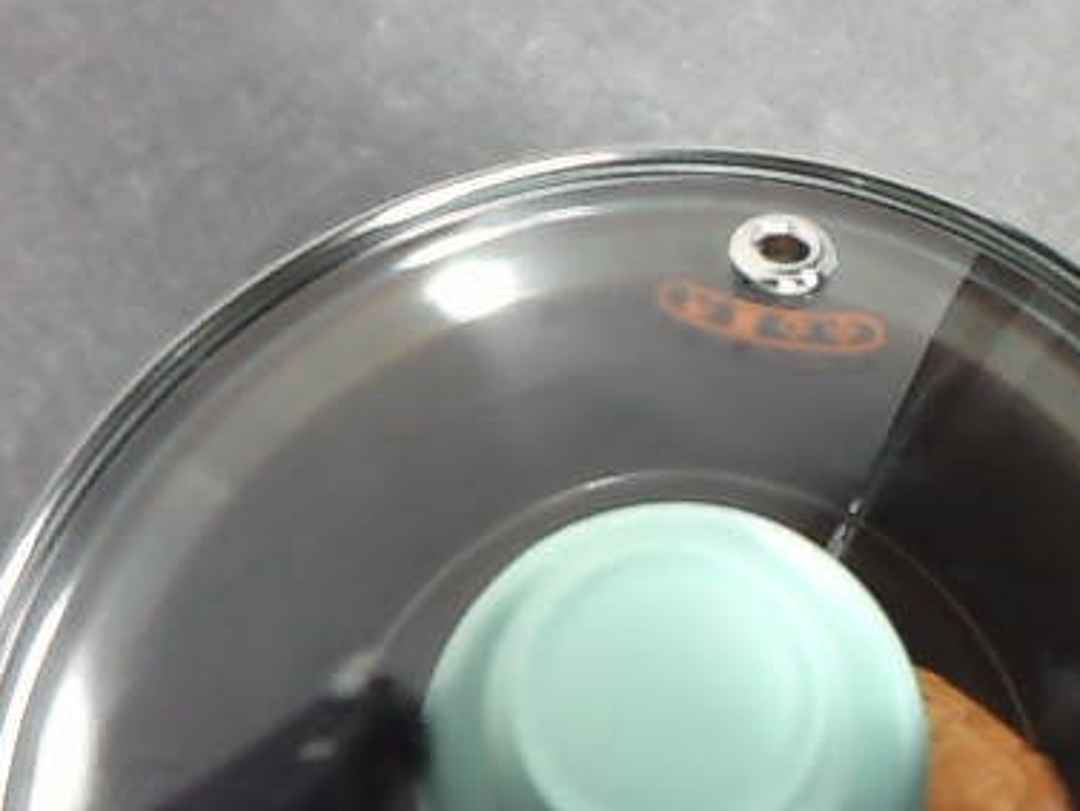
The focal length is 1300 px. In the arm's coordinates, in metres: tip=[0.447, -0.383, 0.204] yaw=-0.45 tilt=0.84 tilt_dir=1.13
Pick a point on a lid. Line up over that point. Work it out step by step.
Lid: pixel (537, 348)
Spot straight below the gripper: (736, 712)
Error right in the image: about -0.027 m
Error up in the image: about 0.059 m
Image right, in the arm's axes = (cos(yaw), sin(yaw)) = (cos(-0.45), sin(-0.45)) = (0.900, -0.435)
Image up, in the arm's axes = (-sin(yaw), cos(yaw)) = (0.435, 0.900)
Move = error right * image right + error up * image up = -0.027 * (0.900, -0.435) + 0.059 * (0.435, 0.900) = (0.001, 0.065) m
Target = tip + move = (0.447, -0.383) + (0.001, 0.065) = (0.448, -0.318) m
Distance to move = sqrt(0.001^2 + 0.065^2) = 0.065 m
Lined up before the move (within 0.02 m)? 0.065 >= 0.02, so no
